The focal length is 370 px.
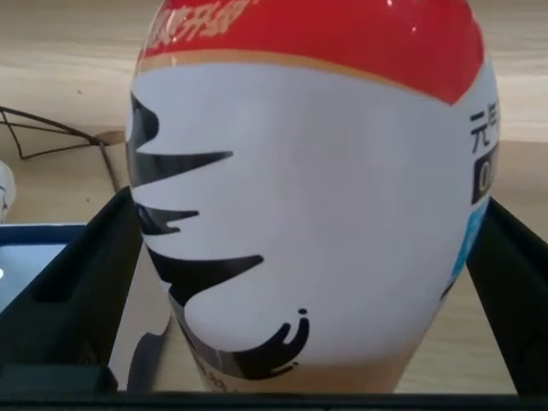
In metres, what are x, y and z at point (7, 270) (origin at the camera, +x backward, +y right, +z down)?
(-0.141, -0.102, 0.025)

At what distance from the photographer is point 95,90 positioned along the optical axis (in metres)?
0.451

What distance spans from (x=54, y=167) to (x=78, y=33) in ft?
0.553

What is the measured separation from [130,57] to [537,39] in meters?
0.403

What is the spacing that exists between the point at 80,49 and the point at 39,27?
0.049 m

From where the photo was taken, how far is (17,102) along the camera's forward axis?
479 millimetres

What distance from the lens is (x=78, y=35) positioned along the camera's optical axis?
0.414 m

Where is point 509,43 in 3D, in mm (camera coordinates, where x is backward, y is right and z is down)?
(-325, 208, -142)

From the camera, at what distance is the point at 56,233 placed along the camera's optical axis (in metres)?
0.153

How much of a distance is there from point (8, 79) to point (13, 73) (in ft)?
0.042

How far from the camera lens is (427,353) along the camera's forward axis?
6.83 inches

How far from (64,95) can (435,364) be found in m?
0.491

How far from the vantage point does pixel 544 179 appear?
28.3 centimetres

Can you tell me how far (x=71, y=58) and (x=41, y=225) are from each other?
14.15 inches

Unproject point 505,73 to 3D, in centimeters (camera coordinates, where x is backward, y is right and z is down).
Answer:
(-34.0, 21.3, -12.2)

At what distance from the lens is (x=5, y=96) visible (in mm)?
479

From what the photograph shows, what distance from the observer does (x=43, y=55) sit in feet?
1.428

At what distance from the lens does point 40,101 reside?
18.54 inches
